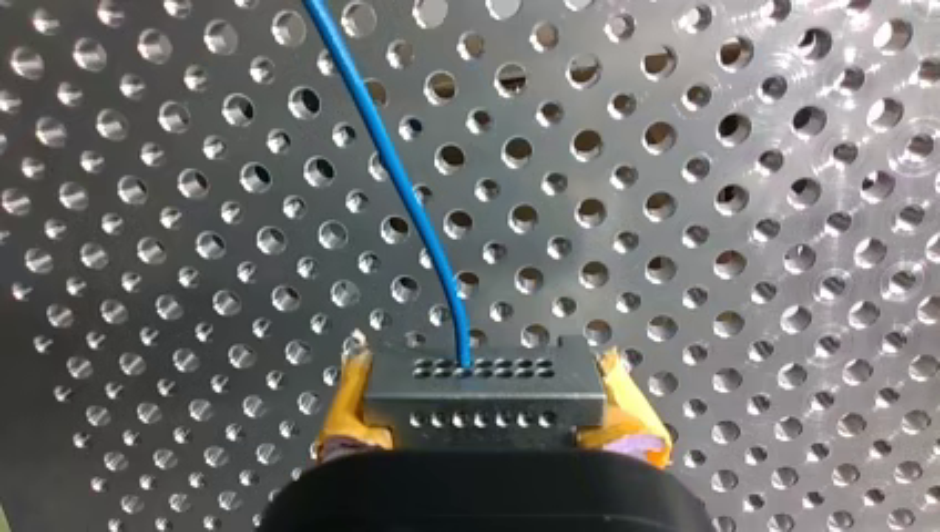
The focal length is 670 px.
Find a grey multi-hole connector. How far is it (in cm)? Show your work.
Pixel: (513, 404)
Opposite edges: (366, 395), (601, 391)
Size in the image = sqrt((601 - 366)^2 + (395 - 391)^2) = 235 px
Physical size: about 4.0 cm
Distance = focal length * physical size / size in the image = 670 * 4.0 / 235 = 11.4 cm
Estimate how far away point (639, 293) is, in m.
0.209
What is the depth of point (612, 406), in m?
0.118
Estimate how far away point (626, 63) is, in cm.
18.3
